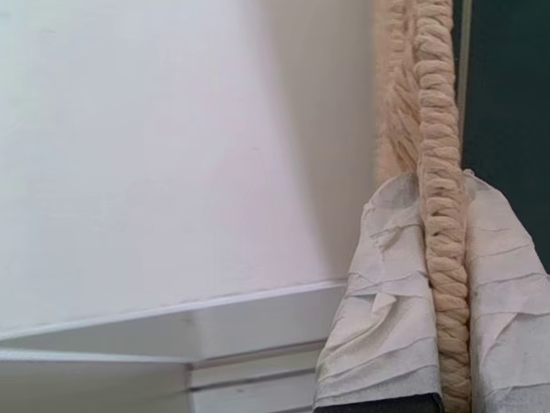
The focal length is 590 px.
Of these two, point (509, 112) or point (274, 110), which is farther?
point (274, 110)

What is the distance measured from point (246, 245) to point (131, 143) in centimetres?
6.6

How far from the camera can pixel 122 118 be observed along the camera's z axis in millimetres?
269

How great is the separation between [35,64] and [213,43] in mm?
77

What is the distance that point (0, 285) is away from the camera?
253mm

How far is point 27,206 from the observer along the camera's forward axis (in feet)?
0.859

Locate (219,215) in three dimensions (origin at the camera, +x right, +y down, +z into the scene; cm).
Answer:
(-2.2, 0.4, 25.3)

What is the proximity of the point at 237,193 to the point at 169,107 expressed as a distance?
4.9 cm

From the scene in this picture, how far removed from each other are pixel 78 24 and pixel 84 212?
0.087 m

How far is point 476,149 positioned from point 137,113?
5.84 inches

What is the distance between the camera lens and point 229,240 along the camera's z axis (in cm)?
25.0

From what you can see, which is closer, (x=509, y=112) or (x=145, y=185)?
(x=509, y=112)

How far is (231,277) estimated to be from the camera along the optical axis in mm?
246

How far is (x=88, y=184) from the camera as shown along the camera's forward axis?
262 mm

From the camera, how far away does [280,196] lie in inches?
9.95

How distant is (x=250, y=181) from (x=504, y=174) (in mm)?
108

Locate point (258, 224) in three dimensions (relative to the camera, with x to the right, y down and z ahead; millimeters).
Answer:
(-6, 8, 250)

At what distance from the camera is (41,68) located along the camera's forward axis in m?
0.279

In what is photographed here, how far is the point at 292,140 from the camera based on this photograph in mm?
257

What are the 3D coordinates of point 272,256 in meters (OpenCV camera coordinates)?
(0.000, 0.021, 0.246)
